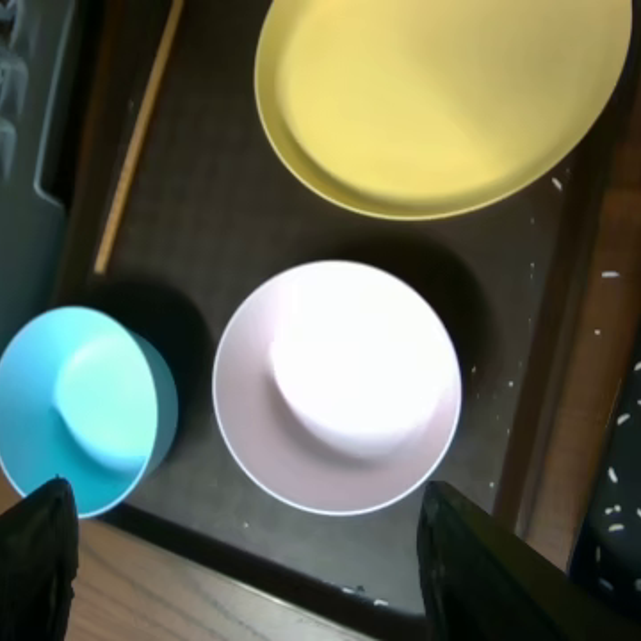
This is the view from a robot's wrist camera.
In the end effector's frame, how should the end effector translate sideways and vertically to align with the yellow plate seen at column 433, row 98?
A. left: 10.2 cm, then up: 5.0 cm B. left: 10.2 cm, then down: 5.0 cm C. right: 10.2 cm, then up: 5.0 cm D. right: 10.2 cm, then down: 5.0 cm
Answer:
C
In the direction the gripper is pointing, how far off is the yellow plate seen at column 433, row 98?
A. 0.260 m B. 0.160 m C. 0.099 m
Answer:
A
